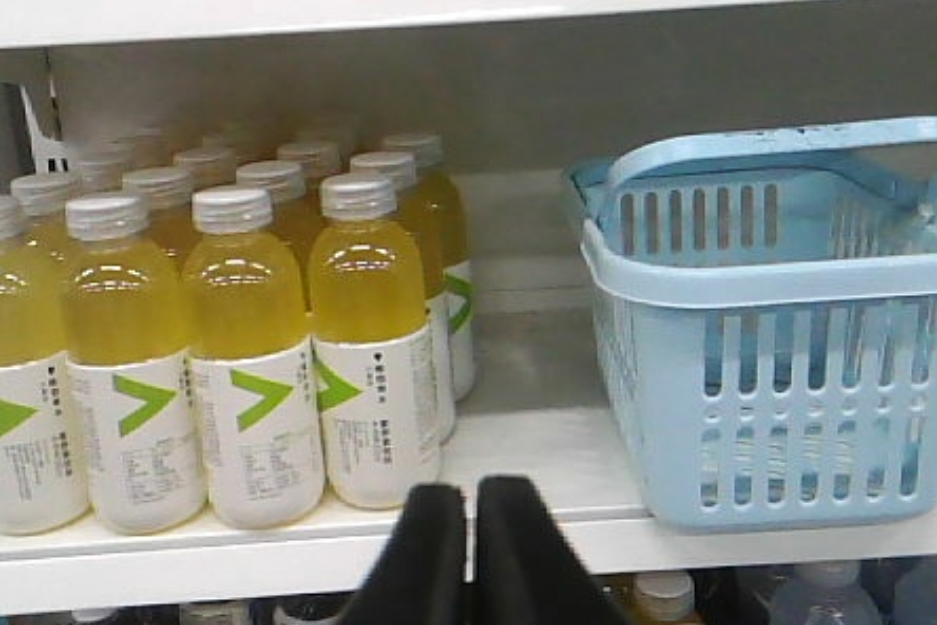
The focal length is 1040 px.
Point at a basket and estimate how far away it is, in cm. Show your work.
Pixel: (809, 398)
Opposite edges: (786, 129), (819, 525)
Apparent span = √((819 − 786)² + (525 − 129)²) = 397 px
Actual span ≈ 20.3 cm
Depth = focal length × actual span ÷ apparent span = 1040 × 20.3 ÷ 397 = 53.2 cm
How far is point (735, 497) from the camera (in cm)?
53.0
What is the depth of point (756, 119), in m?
0.850
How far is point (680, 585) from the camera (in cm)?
69.4
